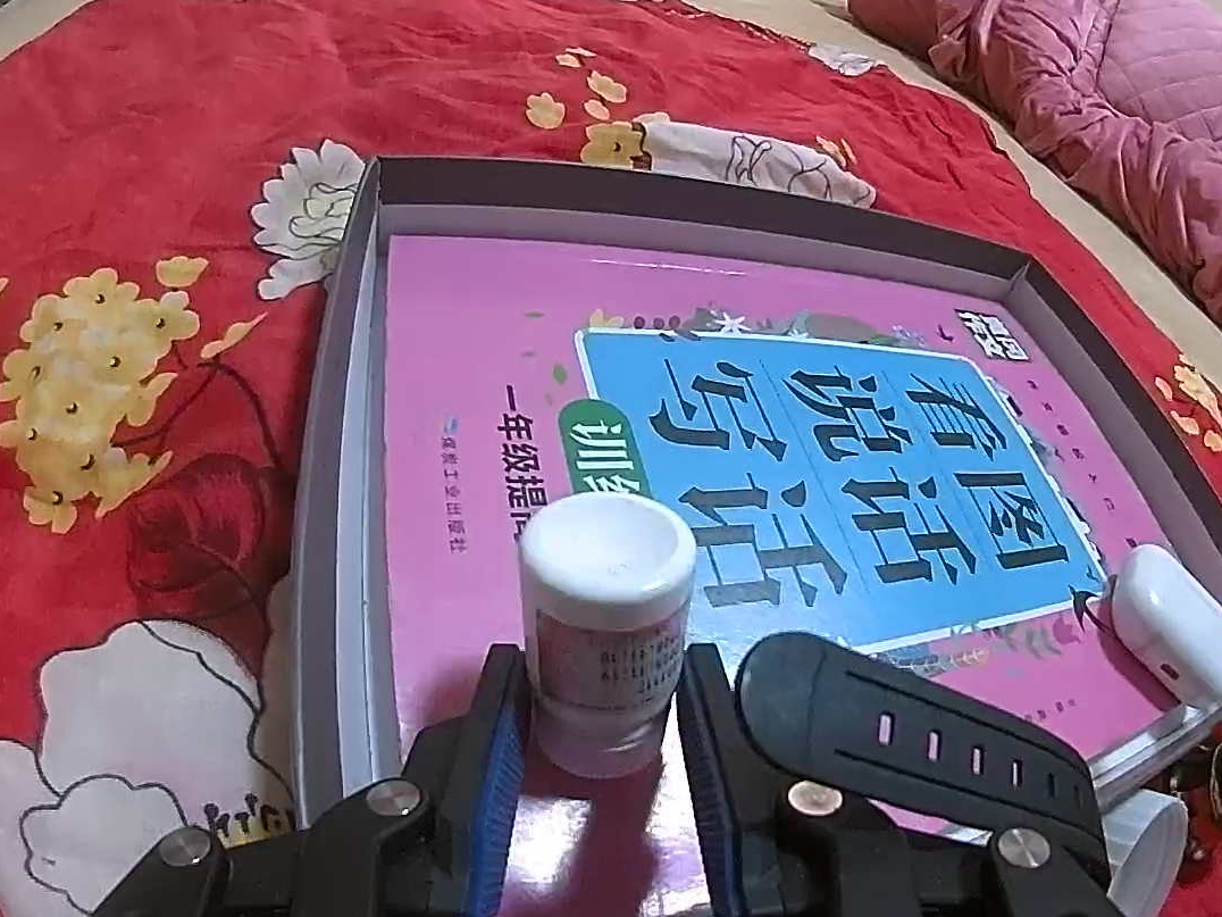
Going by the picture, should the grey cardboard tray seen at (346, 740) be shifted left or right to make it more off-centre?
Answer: left
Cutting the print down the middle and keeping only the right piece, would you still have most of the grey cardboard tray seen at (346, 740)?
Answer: no
